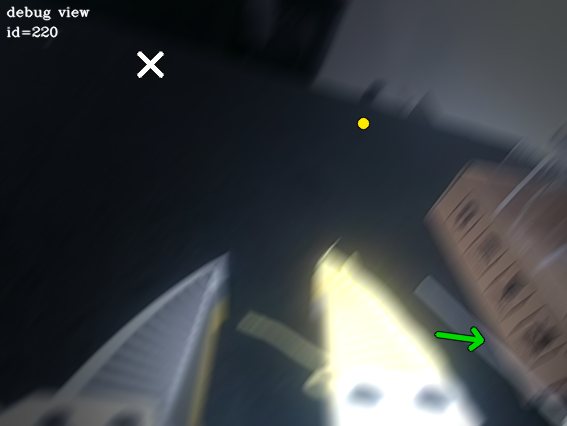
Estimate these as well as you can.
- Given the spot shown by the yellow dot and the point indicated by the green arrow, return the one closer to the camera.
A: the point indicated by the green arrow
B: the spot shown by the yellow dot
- A
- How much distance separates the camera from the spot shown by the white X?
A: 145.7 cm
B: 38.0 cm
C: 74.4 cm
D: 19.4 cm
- B
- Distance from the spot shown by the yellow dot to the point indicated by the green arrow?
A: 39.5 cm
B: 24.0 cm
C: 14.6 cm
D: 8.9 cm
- B
